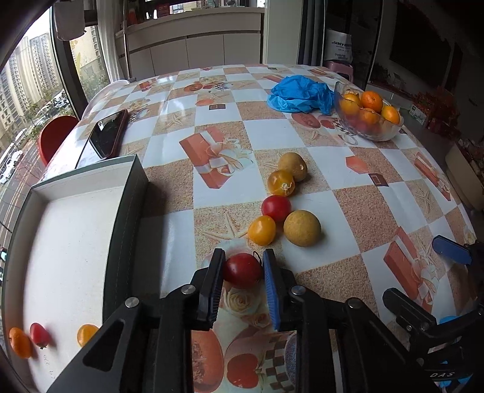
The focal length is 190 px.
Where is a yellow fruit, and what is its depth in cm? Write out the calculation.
Pixel: (262, 230)
Opposite edges: (254, 243), (271, 218)
Size in the image = √((271 - 254)² + (243 - 218)²) = 30 px
Actual size ≈ 2.1 cm
Distance from the camera = focal length · actual size / size in the image = 190 · 2.1 / 30 = 13.3 cm
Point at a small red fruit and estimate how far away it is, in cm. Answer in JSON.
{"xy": [243, 270], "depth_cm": 10.5}
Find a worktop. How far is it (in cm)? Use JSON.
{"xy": [315, 157], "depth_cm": 19.3}
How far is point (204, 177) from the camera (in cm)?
17.3
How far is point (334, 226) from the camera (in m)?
0.144
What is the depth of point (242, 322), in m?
0.105
